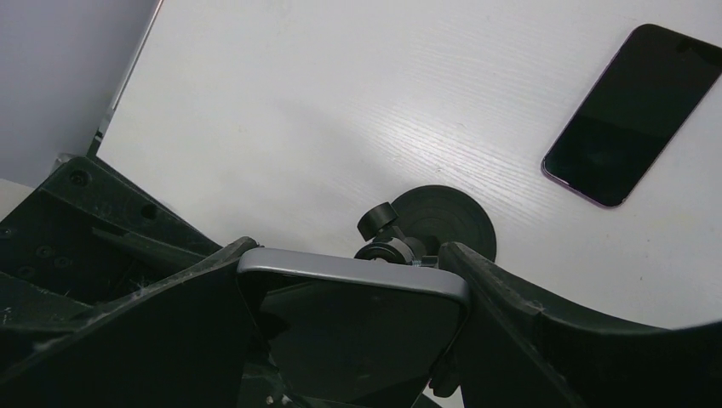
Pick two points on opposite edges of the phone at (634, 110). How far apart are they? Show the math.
True size: about 14.7 cm
Edge pixels: (577, 192), (687, 36)
Apparent size = sqrt((687 - 577)^2 + (192 - 36)^2) = 191 px
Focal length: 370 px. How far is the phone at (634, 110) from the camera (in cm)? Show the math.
Distance = focal length * true size / apparent size = 370 * 14.7 / 191 = 28.5 cm
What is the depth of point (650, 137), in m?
0.294
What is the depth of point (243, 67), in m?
0.450
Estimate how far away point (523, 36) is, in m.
0.340
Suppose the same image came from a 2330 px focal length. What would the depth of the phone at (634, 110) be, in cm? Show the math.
Distance = focal length * true size / apparent size = 2330 * 14.7 / 191 = 179.3 cm
